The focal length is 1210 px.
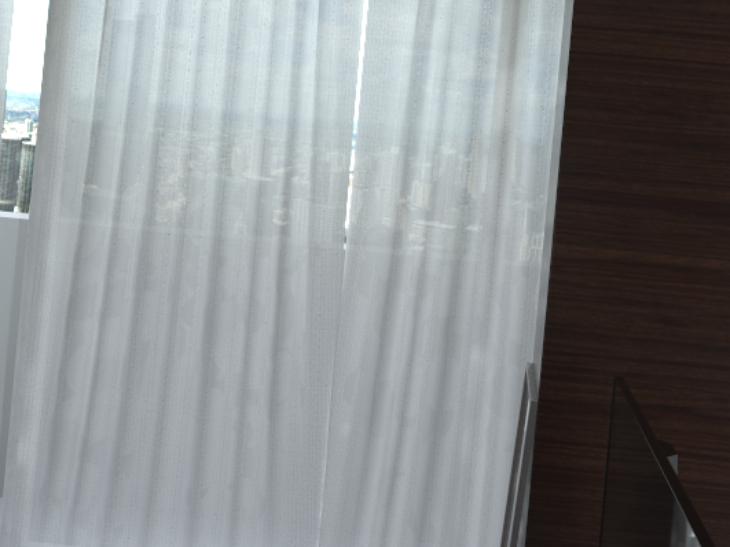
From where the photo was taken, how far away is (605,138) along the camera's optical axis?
8.44 feet

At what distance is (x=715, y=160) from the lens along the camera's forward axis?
255cm

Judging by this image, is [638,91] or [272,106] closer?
[638,91]

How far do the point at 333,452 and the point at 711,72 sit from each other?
7.67 ft

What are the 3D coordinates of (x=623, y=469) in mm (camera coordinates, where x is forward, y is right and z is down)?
(2249, 475, 358)

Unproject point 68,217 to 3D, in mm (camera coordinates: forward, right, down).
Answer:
(4494, -1073, -207)

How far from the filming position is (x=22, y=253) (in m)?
4.66

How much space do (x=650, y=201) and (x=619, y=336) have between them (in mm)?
298

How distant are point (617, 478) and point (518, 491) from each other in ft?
1.21

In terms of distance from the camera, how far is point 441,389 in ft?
14.2

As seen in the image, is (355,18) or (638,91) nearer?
(638,91)

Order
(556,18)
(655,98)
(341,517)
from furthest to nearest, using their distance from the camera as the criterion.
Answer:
(341,517)
(556,18)
(655,98)

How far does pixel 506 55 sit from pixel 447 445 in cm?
140

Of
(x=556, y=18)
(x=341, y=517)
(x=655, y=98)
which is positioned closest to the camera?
(x=655, y=98)

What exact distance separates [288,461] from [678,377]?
2134 millimetres

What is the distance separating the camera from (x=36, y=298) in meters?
4.50

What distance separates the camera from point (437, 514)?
4411 mm

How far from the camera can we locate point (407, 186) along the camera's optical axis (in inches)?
168

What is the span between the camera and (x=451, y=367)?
14.2 feet

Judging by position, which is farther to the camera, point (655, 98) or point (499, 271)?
point (499, 271)

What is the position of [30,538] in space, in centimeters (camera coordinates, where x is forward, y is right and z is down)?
(459, -119, 94)

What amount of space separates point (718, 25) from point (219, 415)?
2.55 m

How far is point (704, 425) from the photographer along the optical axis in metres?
2.60
